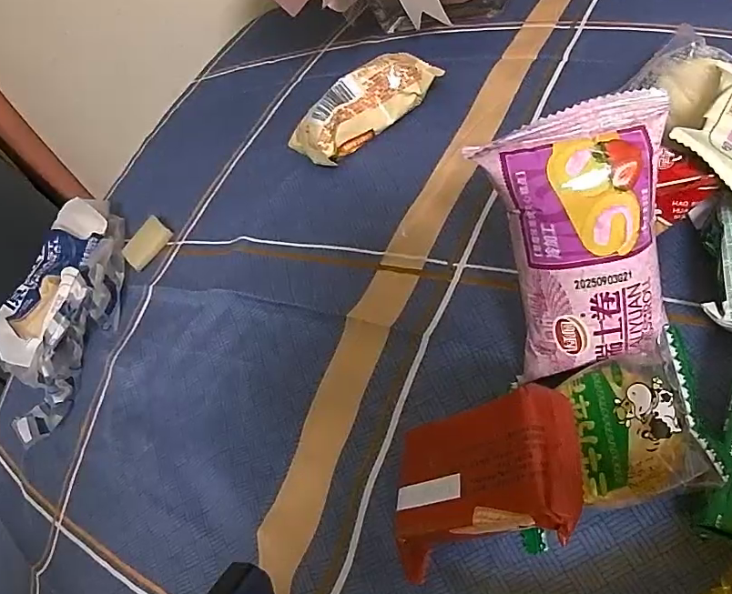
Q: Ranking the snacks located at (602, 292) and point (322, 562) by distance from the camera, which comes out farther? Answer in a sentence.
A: Comparing the snacks located at (602, 292) with point (322, 562), the object at greater depth is point (322, 562).
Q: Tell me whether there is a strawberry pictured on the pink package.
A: Yes, a strawberry is pictured on the pink package.
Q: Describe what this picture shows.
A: Several packaged snacks, an opened wrapper and a small pale yellow block lie on a blue cloth with tan and white stripes.
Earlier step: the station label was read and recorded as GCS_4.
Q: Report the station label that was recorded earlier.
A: The recorded station label was GCS_4.
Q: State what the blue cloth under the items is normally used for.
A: It is normally used to cover and protect a surface.
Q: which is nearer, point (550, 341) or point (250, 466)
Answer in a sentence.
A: Between point (550, 341) and point (250, 466), the one more in the foreground is point (550, 341).
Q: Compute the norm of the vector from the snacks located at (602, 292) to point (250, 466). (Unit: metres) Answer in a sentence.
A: From the snacks located at (602, 292) to point (250, 466) it is 0.182 m.
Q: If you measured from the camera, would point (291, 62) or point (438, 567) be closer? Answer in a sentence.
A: Between point (291, 62) and point (438, 567), the one closer to the camera is point (438, 567).
